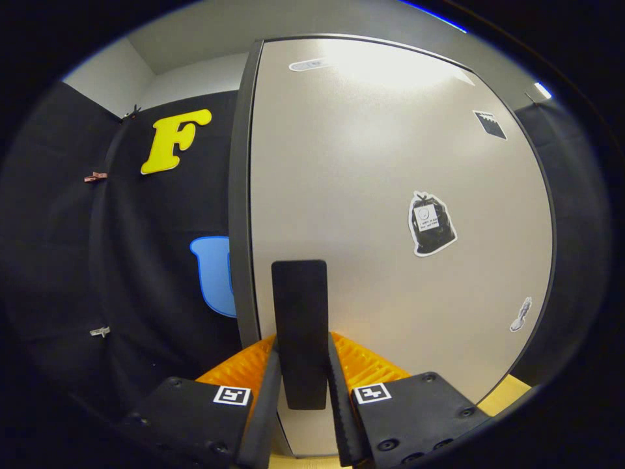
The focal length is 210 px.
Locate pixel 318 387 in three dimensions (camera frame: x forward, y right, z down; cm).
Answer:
(10.4, 0.6, 11.5)

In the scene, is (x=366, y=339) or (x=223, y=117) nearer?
(x=366, y=339)

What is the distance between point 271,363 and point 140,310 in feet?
2.528

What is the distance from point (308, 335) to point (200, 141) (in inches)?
32.67

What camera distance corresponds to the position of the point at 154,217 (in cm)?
60.5

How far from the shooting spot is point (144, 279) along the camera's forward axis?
55.9 centimetres

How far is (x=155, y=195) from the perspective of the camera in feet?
1.991

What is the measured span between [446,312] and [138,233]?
0.875m

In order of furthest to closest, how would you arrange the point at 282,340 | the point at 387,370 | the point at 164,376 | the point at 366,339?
1. the point at 164,376
2. the point at 366,339
3. the point at 282,340
4. the point at 387,370

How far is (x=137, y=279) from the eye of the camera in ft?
1.781

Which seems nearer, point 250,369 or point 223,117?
point 250,369

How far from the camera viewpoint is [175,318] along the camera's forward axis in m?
0.589

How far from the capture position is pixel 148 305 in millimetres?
548

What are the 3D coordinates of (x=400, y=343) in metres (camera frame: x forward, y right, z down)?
(0.152, 0.081, 0.109)

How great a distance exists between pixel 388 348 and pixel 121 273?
33.02 inches

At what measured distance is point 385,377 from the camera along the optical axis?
71mm

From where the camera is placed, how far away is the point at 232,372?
7.8 centimetres

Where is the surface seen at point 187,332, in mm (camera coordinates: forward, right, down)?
(599, -464, 417)

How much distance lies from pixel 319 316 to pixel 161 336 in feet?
2.567

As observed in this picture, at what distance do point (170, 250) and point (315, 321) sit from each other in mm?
707

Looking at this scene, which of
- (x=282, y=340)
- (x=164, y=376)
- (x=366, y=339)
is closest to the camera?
(x=282, y=340)

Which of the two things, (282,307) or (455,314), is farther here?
(455,314)

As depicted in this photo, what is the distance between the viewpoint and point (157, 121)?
1.985 feet
